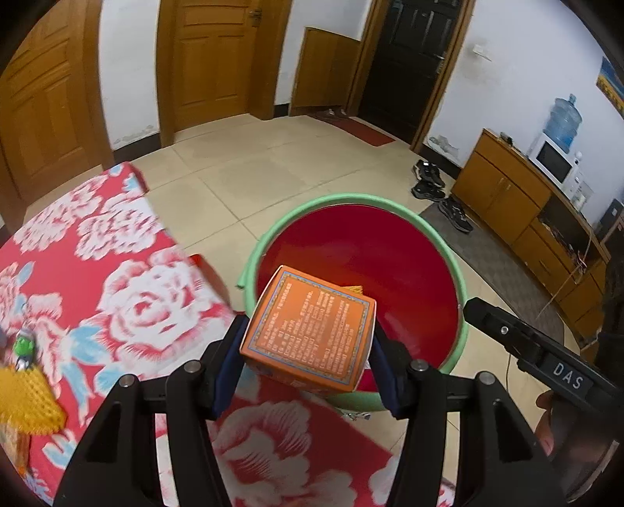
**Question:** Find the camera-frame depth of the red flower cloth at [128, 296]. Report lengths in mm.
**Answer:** Maybe 146 mm.

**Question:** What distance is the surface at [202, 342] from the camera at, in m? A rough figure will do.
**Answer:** 0.14 m, roughly.

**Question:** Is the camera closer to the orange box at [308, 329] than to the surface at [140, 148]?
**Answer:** Yes.

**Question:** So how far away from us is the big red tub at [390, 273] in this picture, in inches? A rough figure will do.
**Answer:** Depth: 14 in.

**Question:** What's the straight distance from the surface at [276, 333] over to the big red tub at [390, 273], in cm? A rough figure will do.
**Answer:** Close to 31 cm.

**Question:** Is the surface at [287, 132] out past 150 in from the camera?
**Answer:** No.

